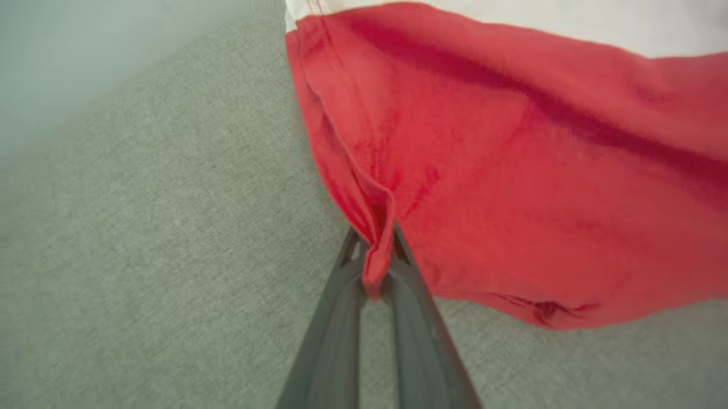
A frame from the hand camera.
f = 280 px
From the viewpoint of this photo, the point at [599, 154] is 15 cm away.
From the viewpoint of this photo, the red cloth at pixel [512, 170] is 14 cm away.
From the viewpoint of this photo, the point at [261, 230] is 13 cm away.
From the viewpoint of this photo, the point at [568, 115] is 15 cm away.
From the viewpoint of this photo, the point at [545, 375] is 11 cm away.
